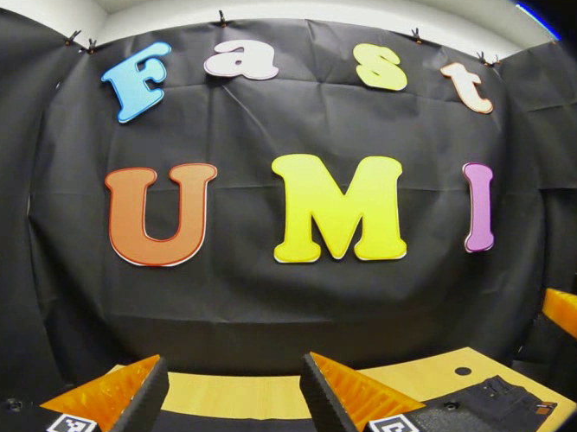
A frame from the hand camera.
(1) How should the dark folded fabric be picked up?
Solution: Pinch a fold and lift gently
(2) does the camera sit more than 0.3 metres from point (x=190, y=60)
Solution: Yes
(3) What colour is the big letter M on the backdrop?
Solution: Bright yellow
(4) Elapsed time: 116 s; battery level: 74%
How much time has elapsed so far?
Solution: 116 s
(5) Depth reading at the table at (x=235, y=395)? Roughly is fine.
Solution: 0.46 metres
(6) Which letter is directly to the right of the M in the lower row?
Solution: I
